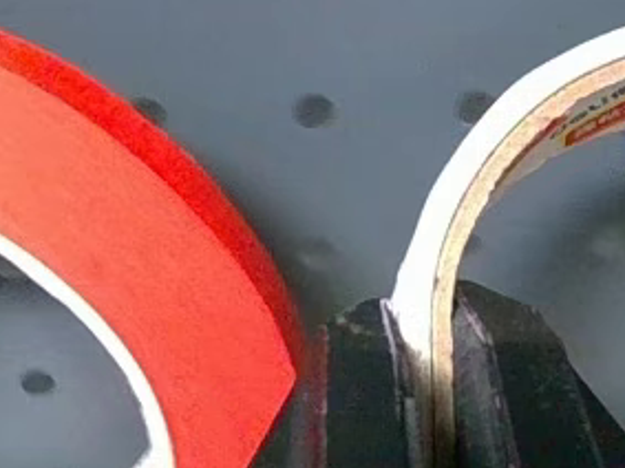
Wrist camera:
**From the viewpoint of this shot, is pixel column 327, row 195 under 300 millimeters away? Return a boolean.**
True

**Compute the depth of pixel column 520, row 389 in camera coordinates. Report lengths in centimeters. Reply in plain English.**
Seen from the camera, pixel column 520, row 389 lies at a depth of 7.2 centimeters.

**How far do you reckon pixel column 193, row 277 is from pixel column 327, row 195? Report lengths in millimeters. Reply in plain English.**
distance from pixel column 193, row 277 to pixel column 327, row 195 is roughly 33 millimeters

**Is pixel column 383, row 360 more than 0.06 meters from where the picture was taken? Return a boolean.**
True

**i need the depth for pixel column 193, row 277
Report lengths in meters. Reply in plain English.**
Relative to the camera, pixel column 193, row 277 sits at a depth of 0.115 meters.

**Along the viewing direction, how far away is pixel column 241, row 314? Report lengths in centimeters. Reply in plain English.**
Pixel column 241, row 314 has a depth from the camera of 11.7 centimeters.

